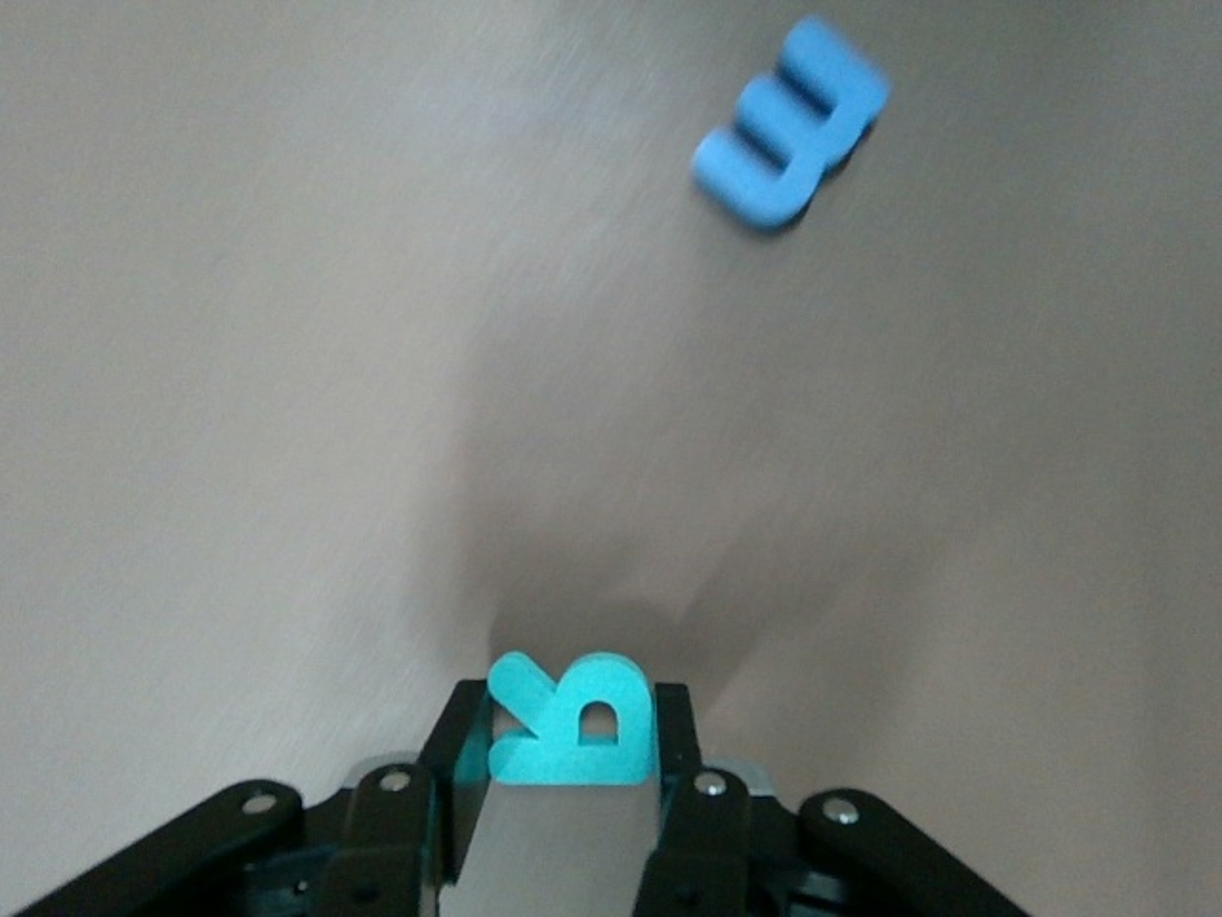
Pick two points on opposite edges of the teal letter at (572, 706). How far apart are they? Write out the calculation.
Physical size ~ 2.5 cm
Endpoints: (572, 663), (572, 786)
Size in the image = 786 - 663 = 123 px
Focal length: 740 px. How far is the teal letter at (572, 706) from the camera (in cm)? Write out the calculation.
Depth = focal length * physical size / size in the image = 740 * 2.5 / 123 = 15.0 cm
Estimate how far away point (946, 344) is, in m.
0.157
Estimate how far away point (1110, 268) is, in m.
0.156
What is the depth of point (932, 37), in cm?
15.1
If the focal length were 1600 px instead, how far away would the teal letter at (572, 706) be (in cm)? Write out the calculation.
Depth = focal length * physical size / size in the image = 1600 * 2.5 / 123 = 32.5 cm
